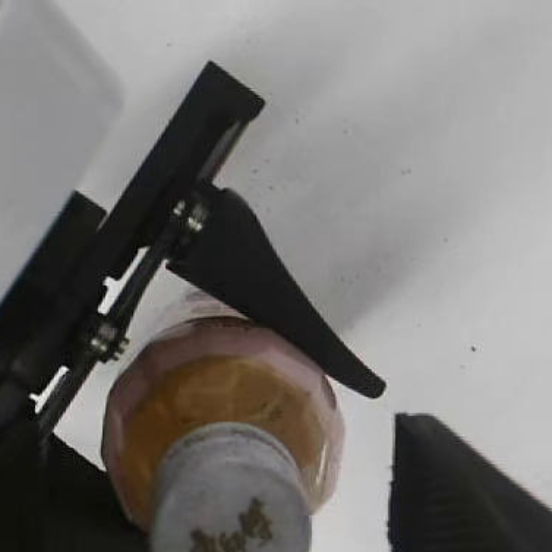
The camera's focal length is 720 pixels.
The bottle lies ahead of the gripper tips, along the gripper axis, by 11 millimeters.
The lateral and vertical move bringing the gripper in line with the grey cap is 1 millimeter right and 7 millimeters down.
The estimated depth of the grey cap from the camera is 119 millimeters.
